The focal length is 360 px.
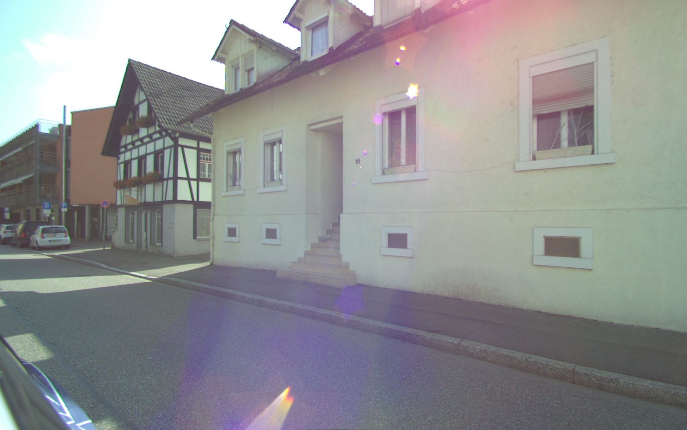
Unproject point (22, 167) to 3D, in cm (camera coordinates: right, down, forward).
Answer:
(-3189, -449, 3602)

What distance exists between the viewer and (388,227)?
25.3 ft

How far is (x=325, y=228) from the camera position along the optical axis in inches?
390

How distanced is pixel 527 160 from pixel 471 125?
1.20m

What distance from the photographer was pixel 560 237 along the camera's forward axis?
5622mm

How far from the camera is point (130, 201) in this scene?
58.1 ft

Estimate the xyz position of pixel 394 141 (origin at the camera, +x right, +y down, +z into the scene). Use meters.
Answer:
(1.34, -1.67, 8.43)

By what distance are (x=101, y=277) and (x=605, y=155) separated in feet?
43.0

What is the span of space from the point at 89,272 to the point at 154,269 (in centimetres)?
228

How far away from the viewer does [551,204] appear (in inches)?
226

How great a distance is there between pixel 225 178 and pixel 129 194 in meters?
10.2

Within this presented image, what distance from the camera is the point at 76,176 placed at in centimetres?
2974

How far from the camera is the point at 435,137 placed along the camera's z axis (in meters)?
7.07

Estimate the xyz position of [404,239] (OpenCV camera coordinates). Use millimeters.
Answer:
(1394, 533, 7471)

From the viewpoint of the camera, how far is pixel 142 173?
18.5 m

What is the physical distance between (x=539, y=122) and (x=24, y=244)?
3104 cm

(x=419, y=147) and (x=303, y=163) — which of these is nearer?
(x=419, y=147)

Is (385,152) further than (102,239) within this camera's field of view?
No

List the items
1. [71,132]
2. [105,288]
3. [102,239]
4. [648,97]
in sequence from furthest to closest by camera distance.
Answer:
[71,132] > [102,239] > [105,288] > [648,97]

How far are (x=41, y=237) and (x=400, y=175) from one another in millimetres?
23405

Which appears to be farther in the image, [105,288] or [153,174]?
[153,174]

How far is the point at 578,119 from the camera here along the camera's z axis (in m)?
5.85

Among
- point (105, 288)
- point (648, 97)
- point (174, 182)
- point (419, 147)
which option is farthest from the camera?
point (174, 182)
